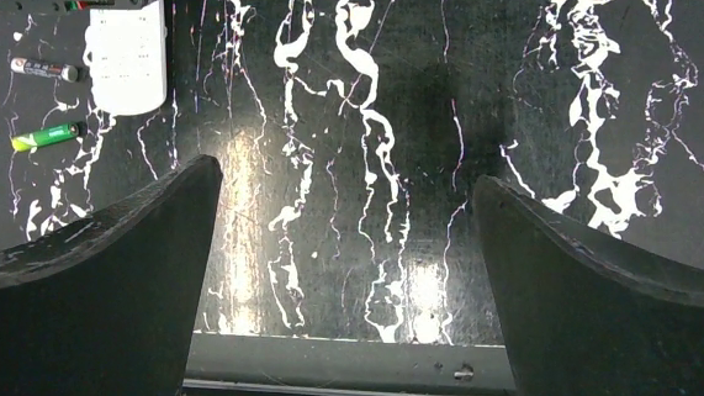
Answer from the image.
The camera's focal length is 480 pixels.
| approach-axis distance from the jaw tips to the greenish battery at (48, 135) | 4.7 inches |
| the greenish battery at (48, 135) offset left or right of the jaws | 7.6 inches left |
| lateral correction for the reddish battery at (45, 68) | 7.7 inches left |
